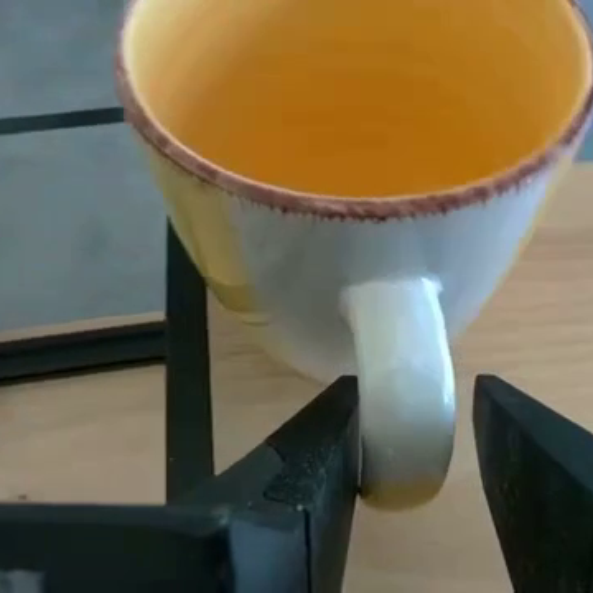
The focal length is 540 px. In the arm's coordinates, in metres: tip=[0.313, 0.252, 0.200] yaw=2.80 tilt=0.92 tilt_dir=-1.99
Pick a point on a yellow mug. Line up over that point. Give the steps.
Yellow mug: pixel (363, 126)
Going straight down, the gripper lands at: (414, 394)
Gap right in the picture ≈ -0.012 m
Gap up in the picture ≈ 0.072 m
Picture right, in the arm's axes = (cos(yaw), sin(yaw)) = (cos(2.80), sin(2.80)) = (-0.942, 0.335)
Picture up, in the arm's axes = (-sin(yaw), cos(yaw)) = (-0.335, -0.942)
Move = gap right × picture right + gap up × picture up = -0.012 × (-0.942, 0.335) + 0.072 × (-0.335, -0.942) = (-0.013, -0.072) m
Goal = tip + move = (0.313, 0.252) + (-0.013, -0.072) = (0.300, 0.180) m
Distance to move = √((-0.013)² + (-0.072)²) = 0.073 m
Already lined up (within 0.02 m)? 0.073 ≥ 0.02, so no
